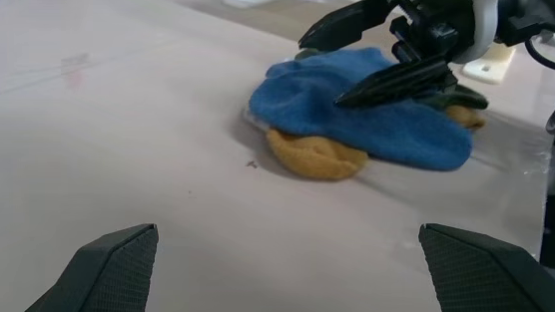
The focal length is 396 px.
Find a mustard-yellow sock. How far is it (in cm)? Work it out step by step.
Location: (317, 156)
Opposite edges: (271, 149), (364, 166)
Size in the image = √((364 - 271)² + (166 - 149)²) = 95 px
Physical size ≈ 6.4 cm
Depth = focal length × physical size / size in the image = 396 × 6.4 / 95 = 26.7 cm
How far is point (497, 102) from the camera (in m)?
0.387
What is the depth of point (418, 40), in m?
0.267
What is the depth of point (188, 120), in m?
0.293
